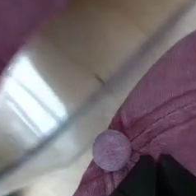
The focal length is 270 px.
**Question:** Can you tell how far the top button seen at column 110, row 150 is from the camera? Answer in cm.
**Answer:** 10.6 cm.

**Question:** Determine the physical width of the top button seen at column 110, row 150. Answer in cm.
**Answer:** 1.6 cm.

